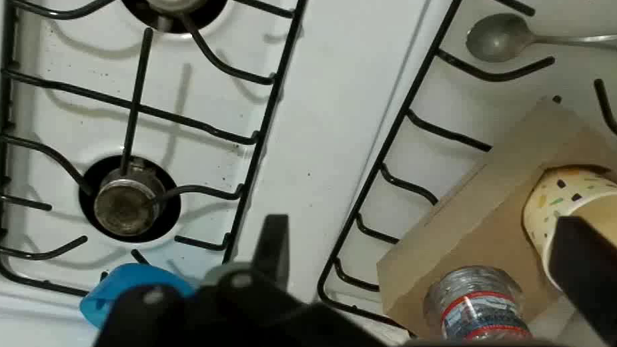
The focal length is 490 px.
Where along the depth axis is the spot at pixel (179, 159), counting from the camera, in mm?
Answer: 496
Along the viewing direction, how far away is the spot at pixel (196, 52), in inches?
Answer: 17.4
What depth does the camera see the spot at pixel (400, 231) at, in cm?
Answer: 50.2
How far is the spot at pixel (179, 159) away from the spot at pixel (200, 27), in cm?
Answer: 13.5
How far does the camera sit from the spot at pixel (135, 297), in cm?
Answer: 10.6
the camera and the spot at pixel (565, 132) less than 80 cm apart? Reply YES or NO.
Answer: YES
